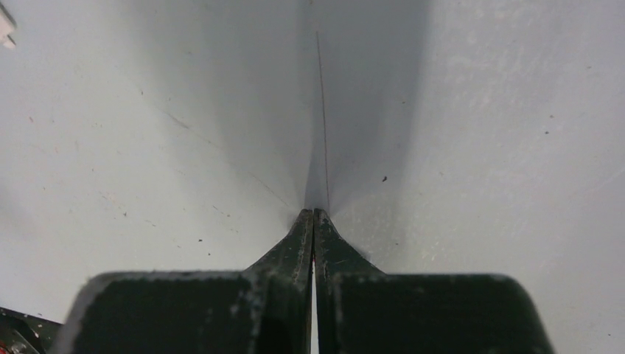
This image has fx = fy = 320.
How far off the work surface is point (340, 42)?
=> Approximately 0.0 centimeters
